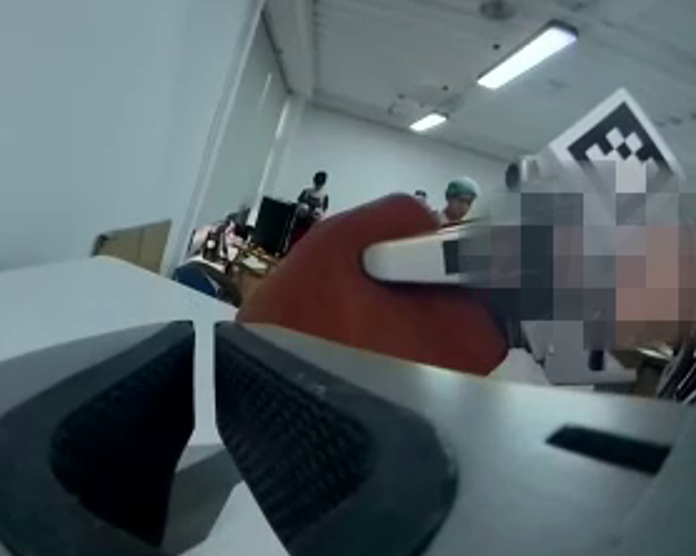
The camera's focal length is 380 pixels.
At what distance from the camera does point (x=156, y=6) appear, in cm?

The camera is 78.5 centimeters from point (x=156, y=6).

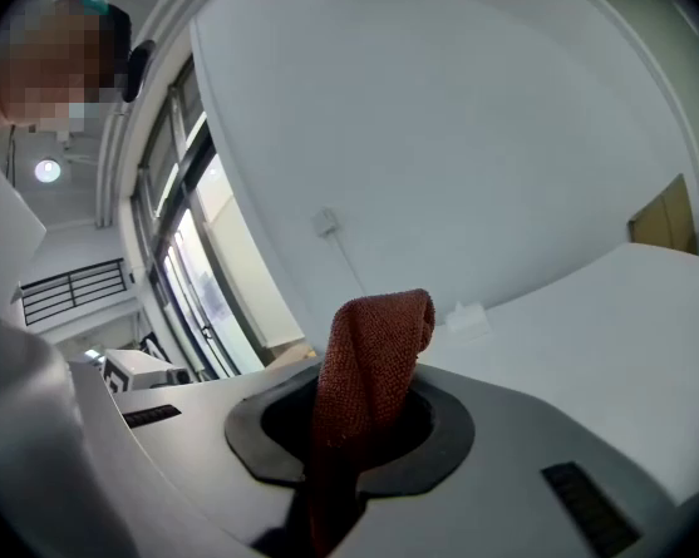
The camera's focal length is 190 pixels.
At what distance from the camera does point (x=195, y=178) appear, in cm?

The camera is 149.4 centimeters from point (x=195, y=178).

